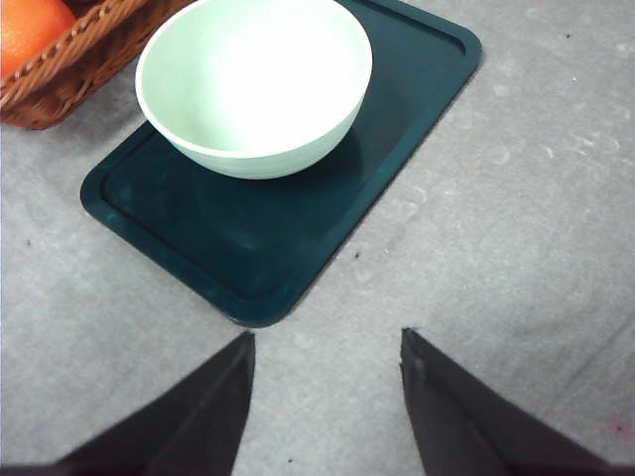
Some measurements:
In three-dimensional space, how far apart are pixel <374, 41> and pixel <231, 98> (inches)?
4.8 in
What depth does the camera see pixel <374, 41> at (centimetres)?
34.3 cm
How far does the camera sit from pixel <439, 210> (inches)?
11.0 in
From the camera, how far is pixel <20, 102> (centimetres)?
27.9 cm
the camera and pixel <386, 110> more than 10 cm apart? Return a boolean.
True
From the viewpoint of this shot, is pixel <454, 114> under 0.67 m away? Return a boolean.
True
